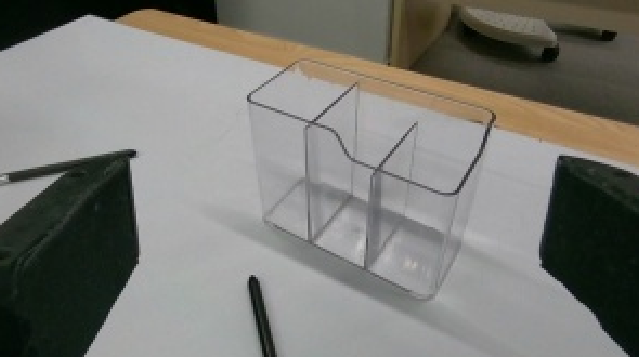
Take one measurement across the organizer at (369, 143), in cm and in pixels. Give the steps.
Physical size ≈ 11.1 cm
Edges: (331, 253), (379, 82)
Apparent size = √((379 − 331)² + (253 − 82)²) = 178 px
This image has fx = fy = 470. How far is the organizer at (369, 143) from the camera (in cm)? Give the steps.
Depth = focal length × physical size / apparent size = 470 × 11.1 / 178 = 29.3 cm
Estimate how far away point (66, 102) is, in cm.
47.7
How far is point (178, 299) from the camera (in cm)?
28.3
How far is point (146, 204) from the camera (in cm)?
35.1
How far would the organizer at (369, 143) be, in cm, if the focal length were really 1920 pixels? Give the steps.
Depth = focal length × physical size / apparent size = 1920 × 11.1 / 178 = 119.7 cm
